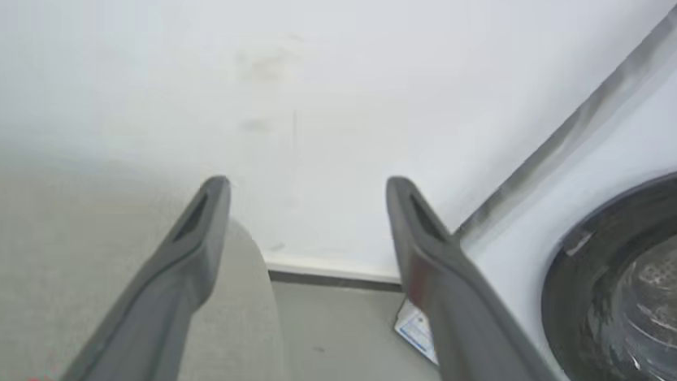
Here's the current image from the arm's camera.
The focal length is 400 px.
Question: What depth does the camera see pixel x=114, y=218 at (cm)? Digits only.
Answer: 37.8

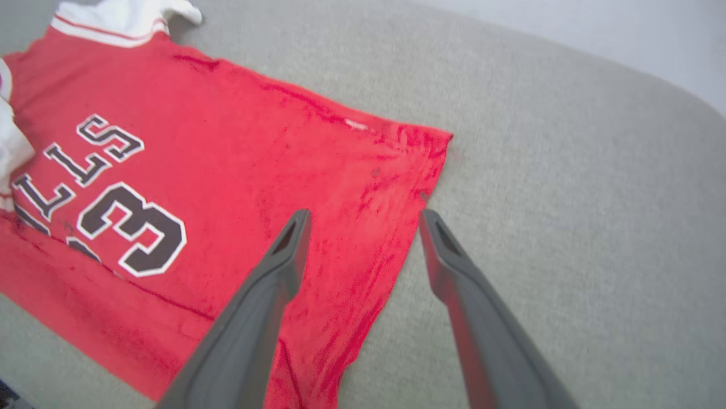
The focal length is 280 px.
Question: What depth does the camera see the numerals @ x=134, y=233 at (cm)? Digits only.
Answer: 19.3

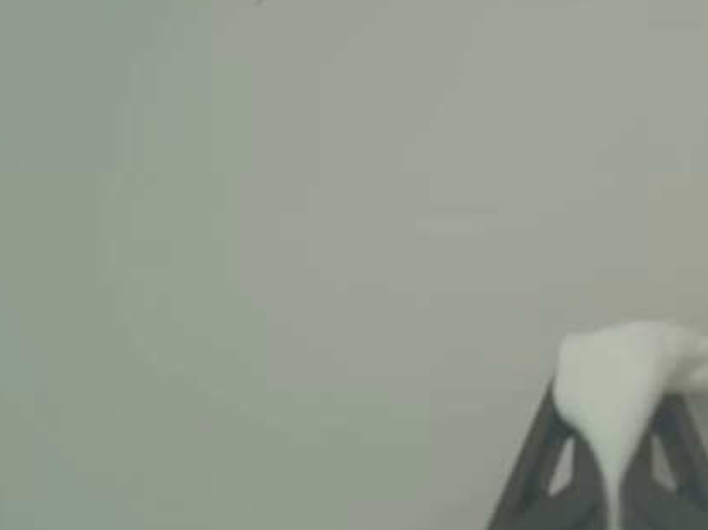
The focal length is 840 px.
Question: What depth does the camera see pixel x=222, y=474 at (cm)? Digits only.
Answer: 39.1

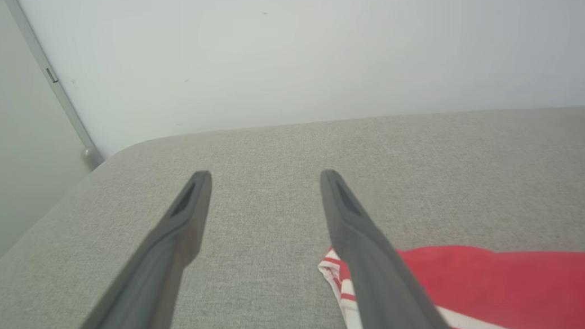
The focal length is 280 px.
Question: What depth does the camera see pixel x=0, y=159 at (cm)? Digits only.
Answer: 52.9

